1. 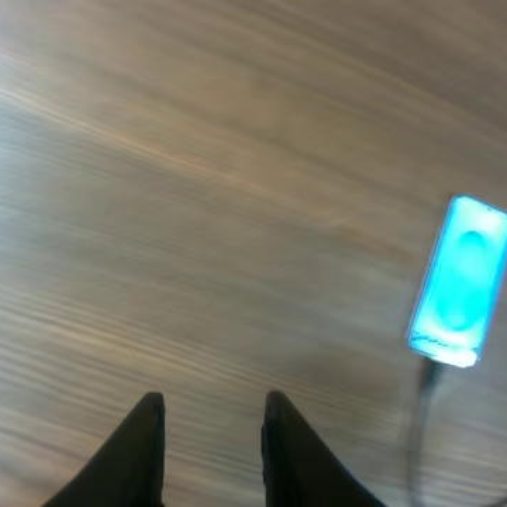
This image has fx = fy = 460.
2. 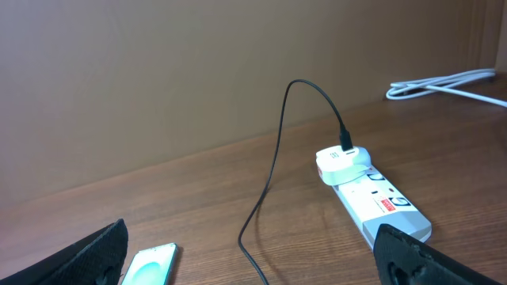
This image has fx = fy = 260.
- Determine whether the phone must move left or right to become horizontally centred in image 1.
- left
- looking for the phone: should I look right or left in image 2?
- left
